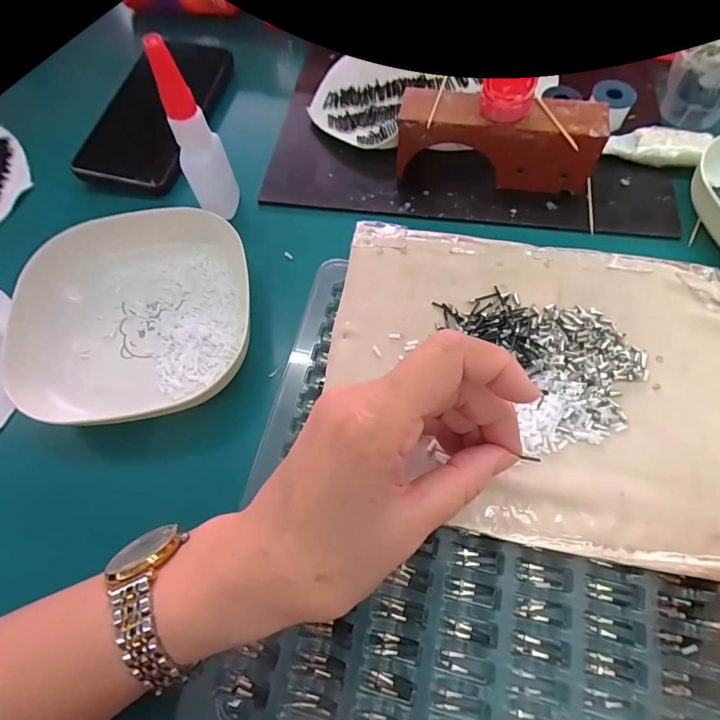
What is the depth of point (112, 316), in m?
0.26
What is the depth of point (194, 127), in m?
0.26
